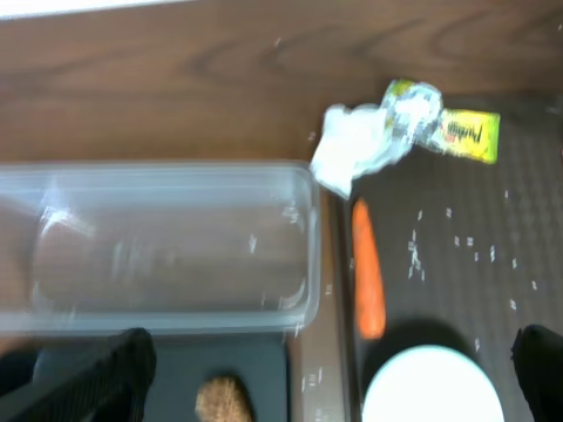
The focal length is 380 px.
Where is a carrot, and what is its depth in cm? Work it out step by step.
Position in the image: (368, 280)
Endpoints: (366, 204), (371, 337)
Span in the image = sqrt((371 - 366)**2 + (337 - 204)**2) = 133 px
Actual span ~ 13.3 cm
Depth = focal length * actual span / span in the image = 380 * 13.3 / 133 = 38.0 cm
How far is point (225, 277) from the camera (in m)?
0.394
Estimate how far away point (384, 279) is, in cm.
39.1
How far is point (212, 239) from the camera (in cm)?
40.4
